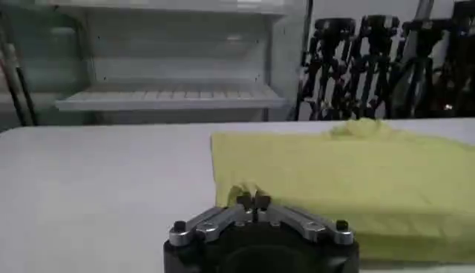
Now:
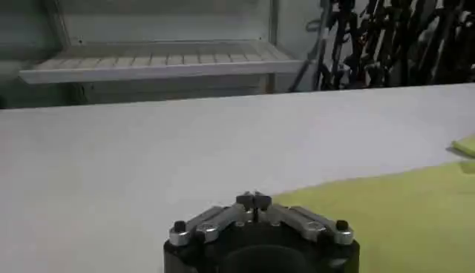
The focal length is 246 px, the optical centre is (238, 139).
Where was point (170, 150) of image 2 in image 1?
[153, 155]
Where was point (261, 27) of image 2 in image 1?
[258, 70]
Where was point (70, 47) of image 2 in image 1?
[96, 83]
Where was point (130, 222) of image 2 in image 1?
[118, 191]
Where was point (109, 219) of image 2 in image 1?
[105, 189]
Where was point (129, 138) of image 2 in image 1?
[127, 147]
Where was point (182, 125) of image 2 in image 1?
[166, 141]
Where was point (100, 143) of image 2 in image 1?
[107, 149]
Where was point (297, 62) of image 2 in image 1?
[282, 99]
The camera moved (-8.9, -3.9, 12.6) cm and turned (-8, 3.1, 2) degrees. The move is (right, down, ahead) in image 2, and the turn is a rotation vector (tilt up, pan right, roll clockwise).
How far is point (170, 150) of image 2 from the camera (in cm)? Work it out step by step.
In image 1: (153, 155)
Lens distortion: small
Corrected for the turn = (153, 155) rotated by (8, -3.1, -2) degrees = (138, 124)
Shift in x = 138 - 170 = -32 px
Pixels from centre = 138 - 238 = -100 px
Depth = (focal length * move right - pixels from centre * move ahead) / shift = (246 * (-8.9) - (-100) * 12.6) / (-32) = (-2189.4 - (-1260)) / (-32) = -929.4 / (-32) = 29.0 cm
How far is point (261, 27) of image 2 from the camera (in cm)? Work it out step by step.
In image 1: (258, 70)
Lens distortion: small
Corrected for the turn = (258, 70) rotated by (8, -3.1, -2) degrees = (242, 31)
Shift in x = 242 - 261 = -19 px
Pixels from centre = 242 - 238 = 4 px
Depth = (focal length * move right - pixels from centre * move ahead) / shift = (246 * (-8.9) - 4 * 12.6) / (-19) = (-2189.4 - 50.4) / (-19) = -2239.8 / (-19) = 117.9 cm
